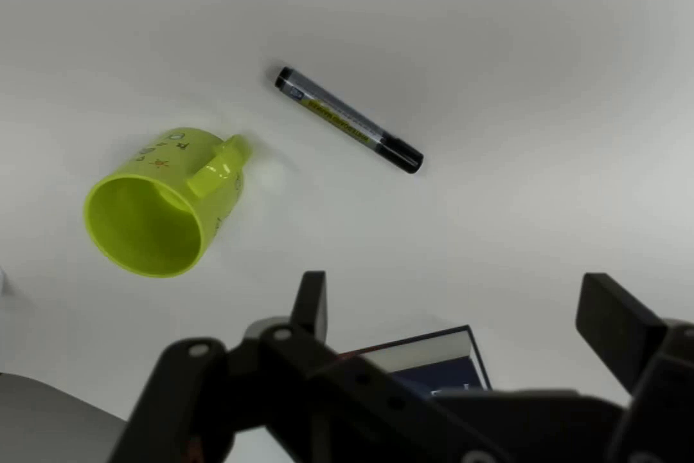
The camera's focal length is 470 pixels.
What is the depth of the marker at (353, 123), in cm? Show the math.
Physical size ≈ 12.8 cm
Opposite edges: (278, 74), (420, 167)
Size in the image = √((420 - 278)² + (167 - 74)²) = 170 px
Depth = focal length · physical size / size in the image = 470 · 12.8 / 170 = 35.4 cm
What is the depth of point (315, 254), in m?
0.446
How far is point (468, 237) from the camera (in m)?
0.425
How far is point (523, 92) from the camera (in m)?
0.354
